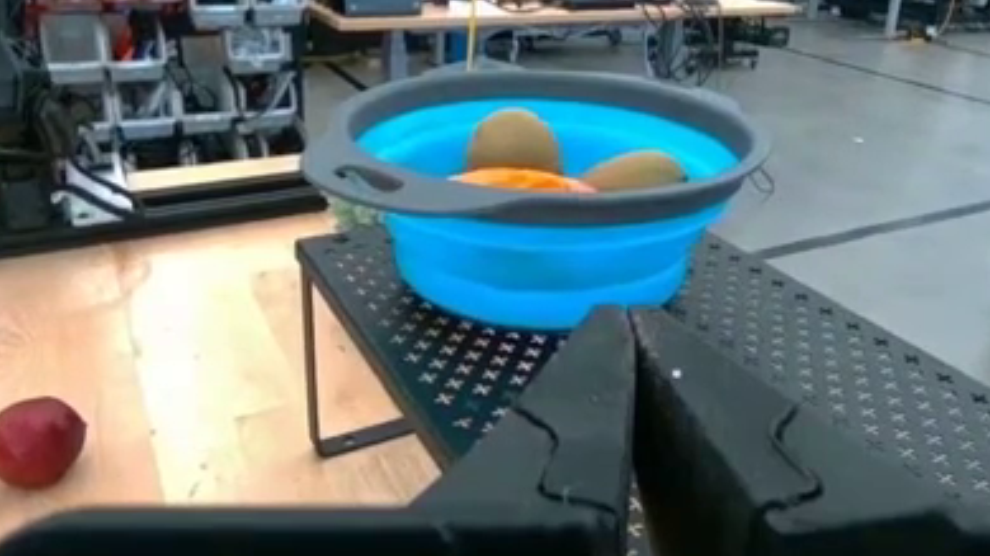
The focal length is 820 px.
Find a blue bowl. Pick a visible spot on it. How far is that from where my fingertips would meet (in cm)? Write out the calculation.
Where the fingertips would meet: at (621, 339), depth ≈ 10.9 cm
Blue bowl: at (519, 257), depth ≈ 32.4 cm
Forward = object depth - fingertip depth = 32.4 - 10.9 = 21.5 cm
Right of the fingertips ≈ -1.9 cm
Down from the fingertips ≈ 0.5 cm
Total distance = sqrt(forward^2 + right^2 + down^2) = sqrt(21.5^2 + (-1.9)^2 + 0.5^2) = 21.6 cm
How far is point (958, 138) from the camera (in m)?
4.332
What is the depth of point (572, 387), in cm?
7.8
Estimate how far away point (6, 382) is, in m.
0.536
